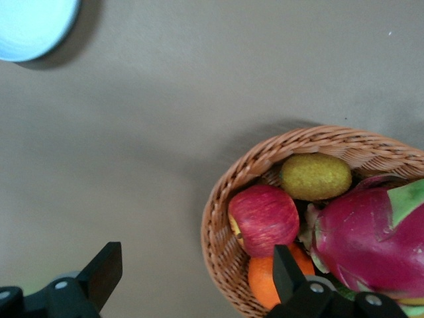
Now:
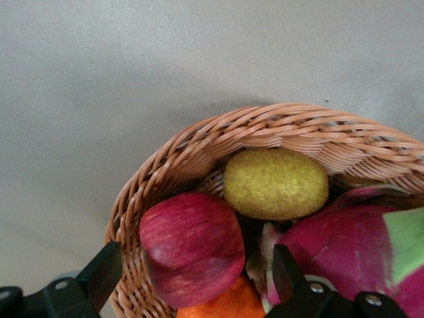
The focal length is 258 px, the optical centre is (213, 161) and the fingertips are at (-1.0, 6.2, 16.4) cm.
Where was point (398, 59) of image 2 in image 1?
[395, 88]
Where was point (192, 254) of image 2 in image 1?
[270, 220]
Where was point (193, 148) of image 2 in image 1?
[265, 156]
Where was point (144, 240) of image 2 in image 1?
[239, 214]
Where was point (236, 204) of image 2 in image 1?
[292, 190]
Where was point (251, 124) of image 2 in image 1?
[300, 139]
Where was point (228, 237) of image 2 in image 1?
[289, 210]
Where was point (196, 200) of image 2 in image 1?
[266, 189]
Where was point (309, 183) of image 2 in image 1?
[339, 174]
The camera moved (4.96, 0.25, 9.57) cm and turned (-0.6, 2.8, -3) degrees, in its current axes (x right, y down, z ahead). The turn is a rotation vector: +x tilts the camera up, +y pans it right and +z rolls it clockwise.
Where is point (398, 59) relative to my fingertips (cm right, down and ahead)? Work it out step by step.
In image 1: (395, 88)
Lens distortion: small
With the camera's turn undone = (395, 88) rotated by (0.6, -2.8, 3) degrees = (381, 97)
Shift in y = 97 - 59 = 38 px
Pixels from centre = 97 - 161 = -64 px
Depth = (focal length × move down - pixels from centre × move ahead) / shift = (258 × 0.25 - (-64) × 9.57) / 38 = (64.5 - (-612.48)) / 38 = 676.98 / 38 = 17.8 cm
Right of the camera ≈ 12.9 cm
Down from the camera ≈ -7.1 cm
Offset = (right, down, depth) - fingertips = (12.9, -7.1, 17.8) - (-1.0, 6.2, 16.4) = (13.9, -13.3, 1.4) cm
Between the fingers? no
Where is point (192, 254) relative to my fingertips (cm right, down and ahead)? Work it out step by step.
In image 1: (270, 220)
Lens distortion: small
With the camera's turn undone = (270, 220) rotated by (0.6, -2.8, 3) degrees = (254, 219)
Shift in x = 254 - 192 = 62 px
Pixels from centre = 254 - 213 = 41 px
Depth = (focal length × move right - pixels from centre × move ahead) / shift = (258 × 4.96 - 41 × 9.57) / 62 = (1279.68 - 392.37) / 62 = 887.31 / 62 = 14.3 cm
Right of the camera = (x - centre x) × depth / focal length = (192 - 213) × 14.3 / 258 = -1.2 cm
Down from the camera = (y - centre y) × depth / focal length = (254 - 161) × 14.3 / 258 = 5.2 cm
Offset = (right, down, depth) - fingertips = (-1.2, 5.2, 14.3) - (-1.0, 6.2, 16.4) = (-0.2, -1.0, -2.1) cm
Between the fingers? maybe
